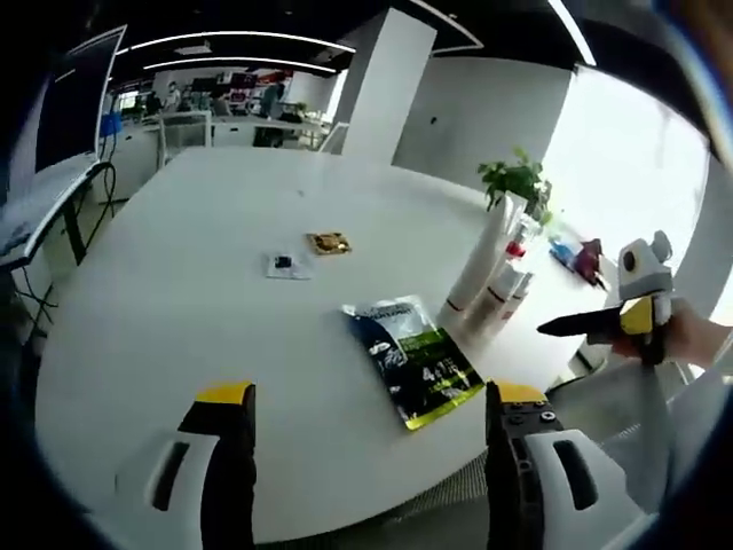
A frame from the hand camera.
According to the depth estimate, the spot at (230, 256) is thirty centimetres from the camera.
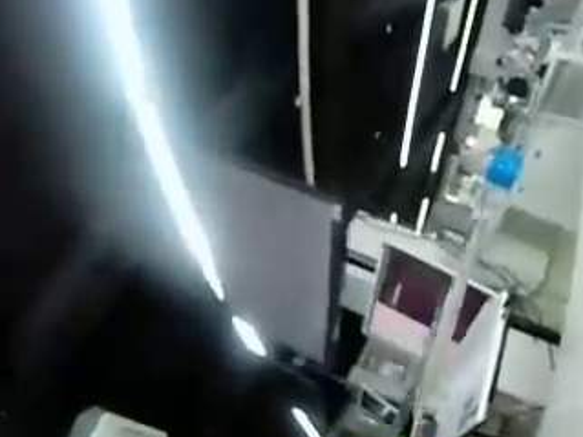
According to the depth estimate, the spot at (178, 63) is two hundred thirty-two centimetres from the camera.
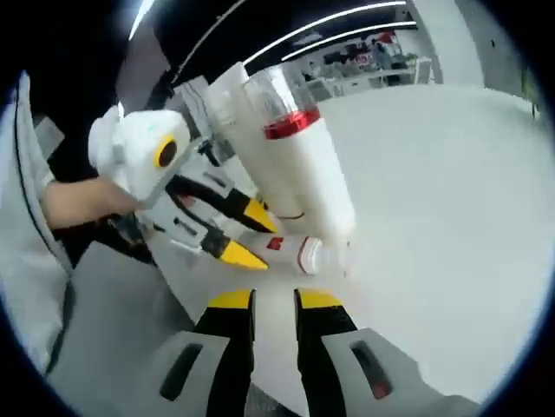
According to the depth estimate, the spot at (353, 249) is seventeen centimetres from the camera.
